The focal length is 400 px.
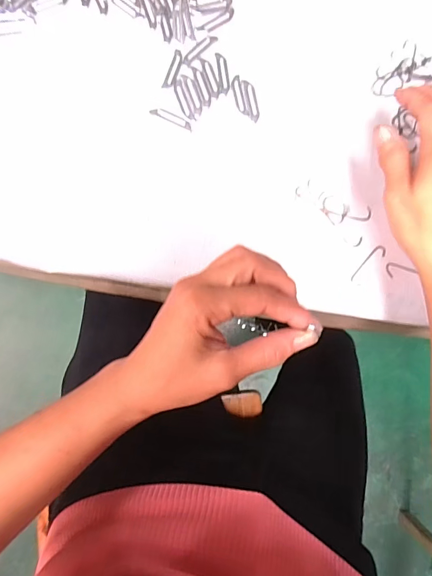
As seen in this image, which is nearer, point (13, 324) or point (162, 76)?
point (162, 76)

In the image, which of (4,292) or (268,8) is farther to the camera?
(4,292)

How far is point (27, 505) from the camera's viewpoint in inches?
9.89

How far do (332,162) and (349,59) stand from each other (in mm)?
100

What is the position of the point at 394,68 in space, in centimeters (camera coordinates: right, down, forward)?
(16.5, -20.2, 36.5)

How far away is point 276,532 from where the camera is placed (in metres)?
0.31

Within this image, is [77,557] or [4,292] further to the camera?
[4,292]

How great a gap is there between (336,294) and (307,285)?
1.06 inches

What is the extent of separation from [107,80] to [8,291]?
90.5 cm

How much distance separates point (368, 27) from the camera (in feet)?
1.21

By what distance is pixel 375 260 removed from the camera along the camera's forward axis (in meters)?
0.36

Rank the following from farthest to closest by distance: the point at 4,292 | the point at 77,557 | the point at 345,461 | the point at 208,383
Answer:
the point at 4,292 > the point at 345,461 > the point at 77,557 > the point at 208,383

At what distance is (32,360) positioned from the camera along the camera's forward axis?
3.645 feet

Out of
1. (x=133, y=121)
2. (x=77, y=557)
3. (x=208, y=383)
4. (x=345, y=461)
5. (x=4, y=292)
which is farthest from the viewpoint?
(x=4, y=292)

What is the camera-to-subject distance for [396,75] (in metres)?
0.36

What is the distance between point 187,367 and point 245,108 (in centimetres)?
24.6

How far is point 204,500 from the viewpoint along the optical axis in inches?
12.63

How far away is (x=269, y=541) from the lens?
29.5 cm

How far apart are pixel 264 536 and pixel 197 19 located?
17.10 inches

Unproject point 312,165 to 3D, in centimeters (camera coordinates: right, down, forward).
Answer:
(8.7, -11.1, 35.6)

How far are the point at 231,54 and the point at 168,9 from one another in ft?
0.23

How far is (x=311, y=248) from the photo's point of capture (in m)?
0.35

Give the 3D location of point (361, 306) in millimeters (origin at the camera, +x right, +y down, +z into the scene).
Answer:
(130, 17, 353)
